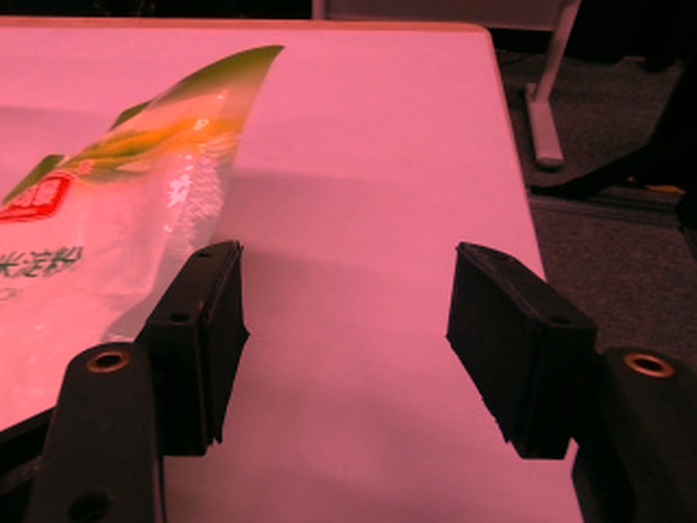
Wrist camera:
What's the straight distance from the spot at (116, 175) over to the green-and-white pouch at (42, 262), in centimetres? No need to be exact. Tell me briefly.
Around 3cm.
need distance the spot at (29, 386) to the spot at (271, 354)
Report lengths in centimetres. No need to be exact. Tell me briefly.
roughly 9cm
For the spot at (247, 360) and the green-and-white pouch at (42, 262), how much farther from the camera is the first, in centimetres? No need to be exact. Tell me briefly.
3cm behind.
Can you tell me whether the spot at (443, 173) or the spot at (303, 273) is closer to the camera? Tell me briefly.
The spot at (303, 273) is in front.
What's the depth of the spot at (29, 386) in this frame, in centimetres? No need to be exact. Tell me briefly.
It's roughly 8cm from the lens.
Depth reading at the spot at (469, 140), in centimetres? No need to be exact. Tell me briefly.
The spot at (469, 140) sits about 26cm away.
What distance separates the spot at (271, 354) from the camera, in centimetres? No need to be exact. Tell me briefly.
Around 16cm.
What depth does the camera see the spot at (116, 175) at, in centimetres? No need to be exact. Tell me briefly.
14cm.
